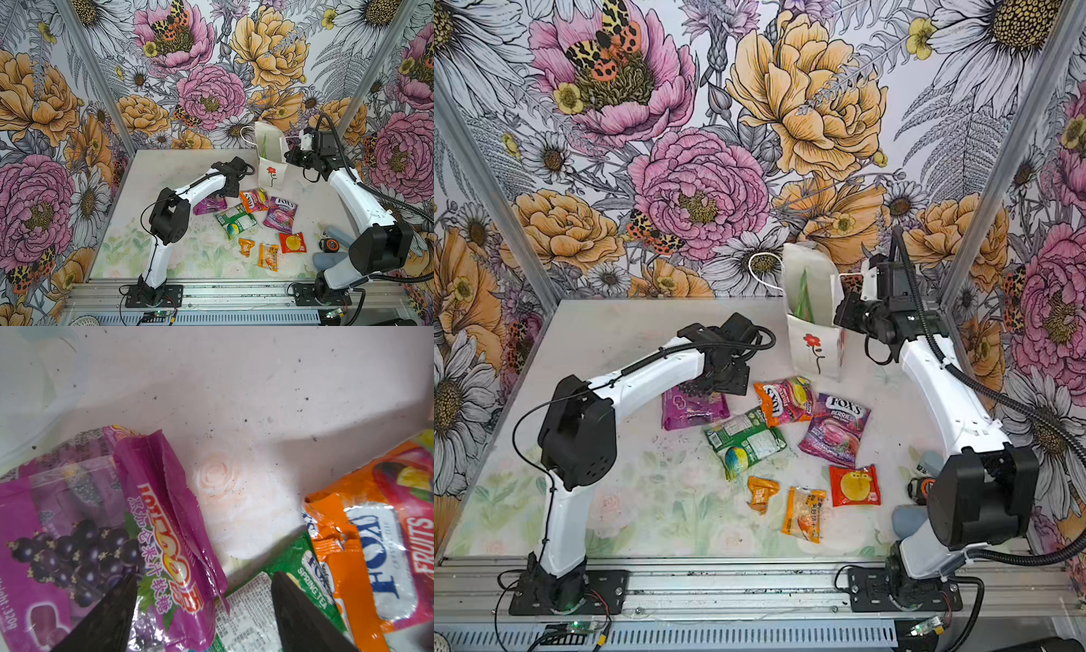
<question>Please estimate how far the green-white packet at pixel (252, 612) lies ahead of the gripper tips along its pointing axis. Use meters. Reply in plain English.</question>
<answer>Close to 0.030 metres.</answer>
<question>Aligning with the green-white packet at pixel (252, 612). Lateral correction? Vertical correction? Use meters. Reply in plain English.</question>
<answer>Roughly 0.039 metres right and 0.075 metres down.</answer>
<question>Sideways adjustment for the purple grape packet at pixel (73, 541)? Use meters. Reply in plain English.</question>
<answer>Probably 0.082 metres left.</answer>
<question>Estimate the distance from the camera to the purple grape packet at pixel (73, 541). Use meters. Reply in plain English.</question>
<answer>It's roughly 0.121 metres from the lens.</answer>
